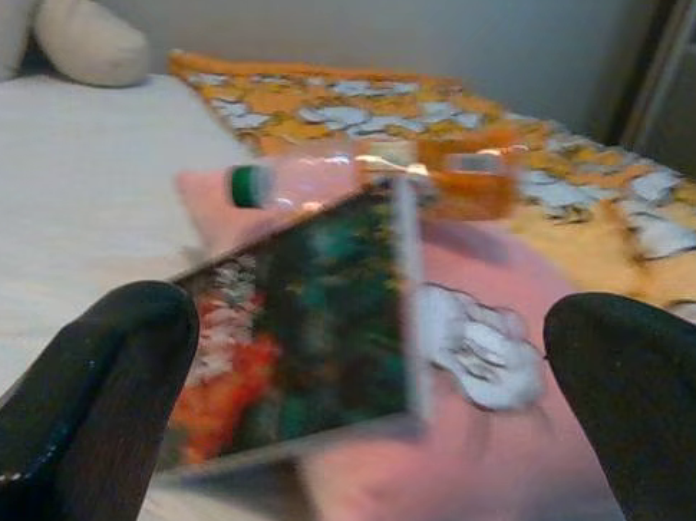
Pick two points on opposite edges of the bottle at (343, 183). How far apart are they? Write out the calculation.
Real size: about 17.1 cm
Endpoints: (230, 192), (515, 170)
Size in pixels = sqrt((515 - 230)^2 + (192 - 170)^2) = 286 px
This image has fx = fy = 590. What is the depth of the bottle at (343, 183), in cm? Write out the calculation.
Distance from the camera = focal length * real size / size in pixels = 590 * 17.1 / 286 = 35.3 cm
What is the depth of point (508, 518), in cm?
25.4
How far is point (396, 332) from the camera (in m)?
0.27
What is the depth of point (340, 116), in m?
1.04
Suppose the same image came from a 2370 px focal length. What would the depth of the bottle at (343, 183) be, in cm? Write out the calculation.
Distance from the camera = focal length * real size / size in pixels = 2370 * 17.1 / 286 = 141.7 cm
